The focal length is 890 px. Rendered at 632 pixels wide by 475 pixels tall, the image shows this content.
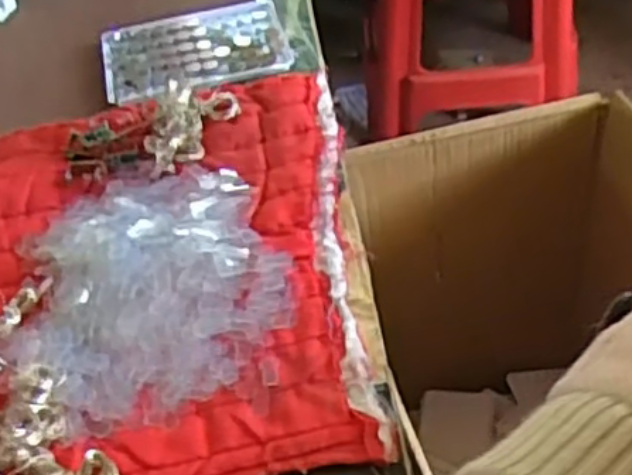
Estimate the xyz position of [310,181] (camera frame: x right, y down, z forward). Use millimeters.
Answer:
(-3, -33, 530)

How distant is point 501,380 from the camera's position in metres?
1.15

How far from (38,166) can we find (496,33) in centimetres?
164.5

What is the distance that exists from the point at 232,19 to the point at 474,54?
4.693 ft

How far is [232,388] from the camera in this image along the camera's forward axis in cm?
42.8

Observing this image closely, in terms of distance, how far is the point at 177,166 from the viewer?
552 millimetres

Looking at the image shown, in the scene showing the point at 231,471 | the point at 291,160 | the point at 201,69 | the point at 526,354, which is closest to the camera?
the point at 231,471

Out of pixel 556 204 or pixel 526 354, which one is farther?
pixel 526 354

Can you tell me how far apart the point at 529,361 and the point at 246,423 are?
79.7cm

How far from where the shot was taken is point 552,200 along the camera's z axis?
1008 mm

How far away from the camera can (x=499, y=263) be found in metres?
1.05

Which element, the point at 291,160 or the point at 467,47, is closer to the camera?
the point at 291,160

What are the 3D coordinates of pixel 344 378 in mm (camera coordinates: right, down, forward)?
(14, 68, 426)

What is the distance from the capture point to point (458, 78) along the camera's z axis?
1.63 m

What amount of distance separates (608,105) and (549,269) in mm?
217

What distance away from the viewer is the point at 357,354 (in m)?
0.44

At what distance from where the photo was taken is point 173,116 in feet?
1.84

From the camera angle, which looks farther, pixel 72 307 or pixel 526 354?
pixel 526 354

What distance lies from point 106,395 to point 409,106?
130.5cm

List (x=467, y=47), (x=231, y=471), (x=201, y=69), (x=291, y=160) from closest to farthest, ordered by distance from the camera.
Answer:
(x=231, y=471), (x=291, y=160), (x=201, y=69), (x=467, y=47)

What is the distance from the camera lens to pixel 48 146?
1.893ft

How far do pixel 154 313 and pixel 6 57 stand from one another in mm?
343

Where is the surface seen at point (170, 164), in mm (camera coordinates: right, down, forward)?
(-88, -44, 544)
